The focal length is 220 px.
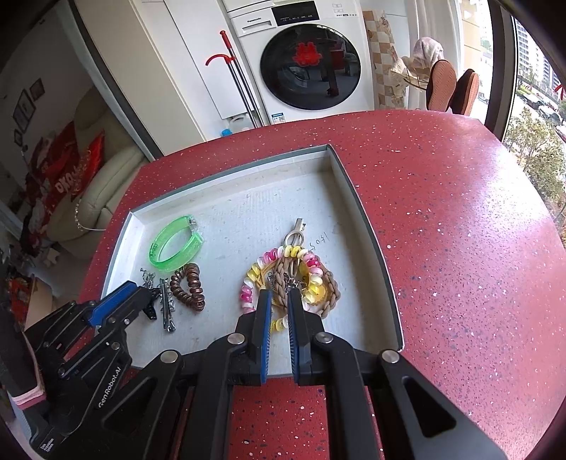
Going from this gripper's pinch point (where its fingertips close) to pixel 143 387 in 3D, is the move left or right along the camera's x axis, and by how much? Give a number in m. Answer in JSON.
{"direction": "left", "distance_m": 0.046}

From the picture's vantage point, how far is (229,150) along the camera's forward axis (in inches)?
13.47

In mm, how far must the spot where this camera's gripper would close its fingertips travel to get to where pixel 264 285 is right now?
50

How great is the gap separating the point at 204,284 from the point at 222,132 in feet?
3.692

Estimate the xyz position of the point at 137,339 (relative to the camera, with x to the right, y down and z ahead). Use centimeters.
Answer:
(-15.5, 10.9, 18.9)

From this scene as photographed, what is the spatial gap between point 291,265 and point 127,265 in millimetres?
230

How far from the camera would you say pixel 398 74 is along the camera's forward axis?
22.90 inches

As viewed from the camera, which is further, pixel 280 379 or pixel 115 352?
pixel 280 379

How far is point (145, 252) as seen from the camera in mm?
259

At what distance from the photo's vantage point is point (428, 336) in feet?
0.412

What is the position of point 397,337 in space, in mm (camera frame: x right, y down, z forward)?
(73, 58, 109)

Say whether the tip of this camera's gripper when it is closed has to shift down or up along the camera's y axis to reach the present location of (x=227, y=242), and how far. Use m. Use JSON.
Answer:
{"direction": "up", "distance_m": 0.036}

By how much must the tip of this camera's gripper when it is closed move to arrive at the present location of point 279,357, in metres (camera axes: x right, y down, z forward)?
(0.001, 0.052, 0.020)

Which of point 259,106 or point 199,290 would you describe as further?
point 259,106

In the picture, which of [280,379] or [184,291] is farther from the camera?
[184,291]

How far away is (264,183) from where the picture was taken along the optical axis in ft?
0.838

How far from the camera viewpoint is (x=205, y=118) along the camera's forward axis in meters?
0.919

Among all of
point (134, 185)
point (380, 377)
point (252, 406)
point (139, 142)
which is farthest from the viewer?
point (139, 142)

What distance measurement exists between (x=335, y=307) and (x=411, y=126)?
0.303 metres

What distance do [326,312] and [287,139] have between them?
0.262 meters

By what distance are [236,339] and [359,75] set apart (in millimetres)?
1211

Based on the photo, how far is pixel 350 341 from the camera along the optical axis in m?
0.141

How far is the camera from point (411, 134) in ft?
0.816

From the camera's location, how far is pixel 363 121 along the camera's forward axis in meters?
0.291

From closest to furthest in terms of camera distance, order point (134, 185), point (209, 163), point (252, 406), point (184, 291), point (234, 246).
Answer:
1. point (252, 406)
2. point (184, 291)
3. point (234, 246)
4. point (209, 163)
5. point (134, 185)

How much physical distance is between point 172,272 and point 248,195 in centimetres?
12.6

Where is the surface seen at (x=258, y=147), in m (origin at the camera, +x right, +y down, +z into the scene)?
(-0.029, -0.148, 0.320)
